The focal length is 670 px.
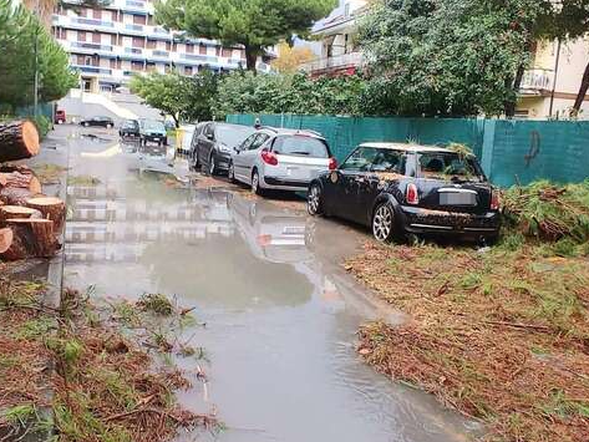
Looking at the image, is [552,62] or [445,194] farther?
[552,62]

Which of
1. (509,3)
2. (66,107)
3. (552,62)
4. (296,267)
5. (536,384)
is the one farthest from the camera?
(66,107)

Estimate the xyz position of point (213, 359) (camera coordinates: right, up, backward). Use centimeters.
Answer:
(-65, -110, -528)

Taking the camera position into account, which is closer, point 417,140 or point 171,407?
point 171,407

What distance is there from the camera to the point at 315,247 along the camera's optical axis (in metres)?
10.2

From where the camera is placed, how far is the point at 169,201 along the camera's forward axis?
46.8 feet

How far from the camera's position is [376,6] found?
1765 cm

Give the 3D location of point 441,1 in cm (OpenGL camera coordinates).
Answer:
(346, 519, -1606)

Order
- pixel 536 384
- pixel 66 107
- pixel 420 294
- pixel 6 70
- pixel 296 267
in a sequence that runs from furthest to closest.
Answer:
pixel 66 107 > pixel 6 70 > pixel 296 267 > pixel 420 294 > pixel 536 384

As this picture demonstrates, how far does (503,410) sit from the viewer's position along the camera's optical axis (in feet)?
15.1

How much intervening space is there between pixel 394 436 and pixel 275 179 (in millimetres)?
11569

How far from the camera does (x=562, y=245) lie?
10102 millimetres

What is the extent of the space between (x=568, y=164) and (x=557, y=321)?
6.57 m

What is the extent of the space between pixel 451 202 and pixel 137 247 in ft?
15.2

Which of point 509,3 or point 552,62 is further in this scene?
point 552,62

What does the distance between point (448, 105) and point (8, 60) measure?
1804 centimetres

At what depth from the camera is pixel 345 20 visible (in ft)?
158

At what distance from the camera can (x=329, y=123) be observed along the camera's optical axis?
21839 mm

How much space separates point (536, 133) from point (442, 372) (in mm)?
9045

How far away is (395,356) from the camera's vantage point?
5.50m

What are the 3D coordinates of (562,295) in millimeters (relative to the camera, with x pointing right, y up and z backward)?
(2779, -779, -7173)

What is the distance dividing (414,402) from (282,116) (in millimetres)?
22358

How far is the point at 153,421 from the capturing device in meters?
4.04
